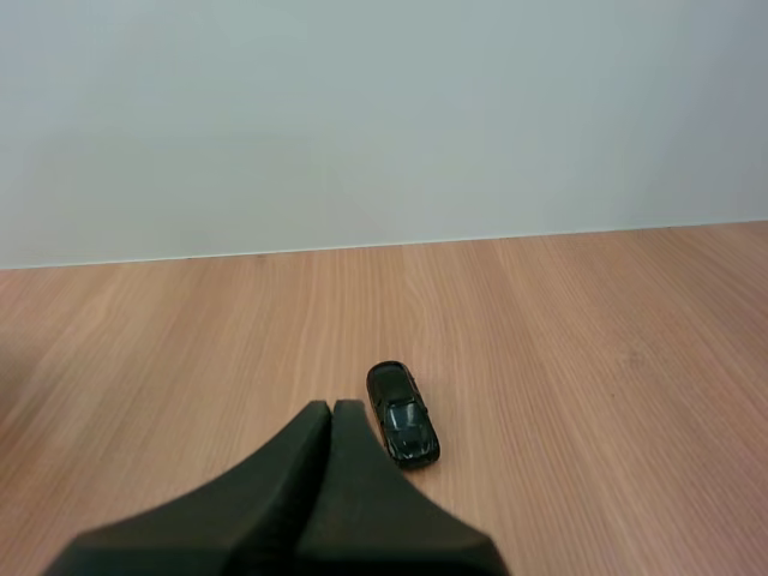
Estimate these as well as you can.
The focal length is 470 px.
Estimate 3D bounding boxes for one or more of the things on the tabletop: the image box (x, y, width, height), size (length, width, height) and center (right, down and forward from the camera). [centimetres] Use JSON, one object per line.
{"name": "black toy car", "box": [366, 361, 74, 107], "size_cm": [6.4, 2.7, 2.0], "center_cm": [0.9, 7.3, 26.1]}

